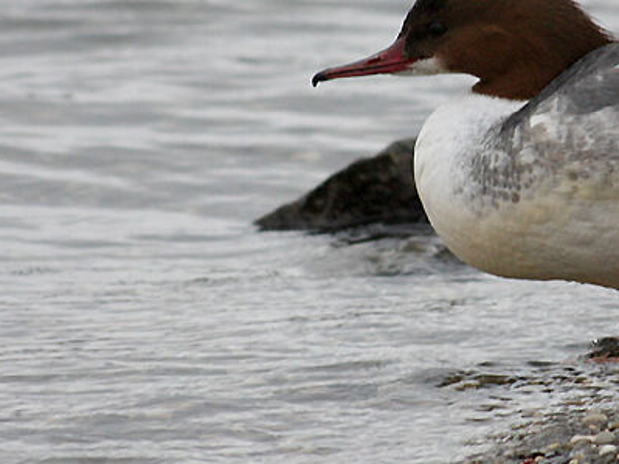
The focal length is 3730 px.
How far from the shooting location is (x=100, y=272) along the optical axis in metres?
14.2

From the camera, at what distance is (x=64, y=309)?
43.5 ft

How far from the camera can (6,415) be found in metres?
11.1

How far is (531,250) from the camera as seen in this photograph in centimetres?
1091

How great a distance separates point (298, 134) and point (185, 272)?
3684 mm

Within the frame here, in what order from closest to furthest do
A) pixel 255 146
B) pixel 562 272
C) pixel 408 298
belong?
1. pixel 562 272
2. pixel 408 298
3. pixel 255 146

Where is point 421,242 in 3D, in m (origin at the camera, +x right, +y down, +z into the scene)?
(0.44, 0.04, 14.80)

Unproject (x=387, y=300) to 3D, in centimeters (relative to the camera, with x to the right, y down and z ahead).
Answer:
(28, 25, 1355)

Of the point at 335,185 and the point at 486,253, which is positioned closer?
the point at 486,253

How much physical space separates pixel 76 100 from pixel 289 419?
7.48 m

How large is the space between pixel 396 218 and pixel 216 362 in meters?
3.29

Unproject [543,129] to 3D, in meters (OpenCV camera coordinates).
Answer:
(0.67, -0.29, 10.69)

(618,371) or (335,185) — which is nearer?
(618,371)

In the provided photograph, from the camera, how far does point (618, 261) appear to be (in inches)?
426

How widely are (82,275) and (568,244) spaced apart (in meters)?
3.71

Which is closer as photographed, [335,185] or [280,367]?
[280,367]

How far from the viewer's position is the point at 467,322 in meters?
13.0

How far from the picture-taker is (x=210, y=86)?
62.7 ft

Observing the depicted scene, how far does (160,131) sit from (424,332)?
199 inches

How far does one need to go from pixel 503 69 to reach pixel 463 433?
1335 millimetres

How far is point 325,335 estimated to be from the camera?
12675 mm

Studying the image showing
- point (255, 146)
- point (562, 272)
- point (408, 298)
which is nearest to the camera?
point (562, 272)

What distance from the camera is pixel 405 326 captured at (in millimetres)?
12913
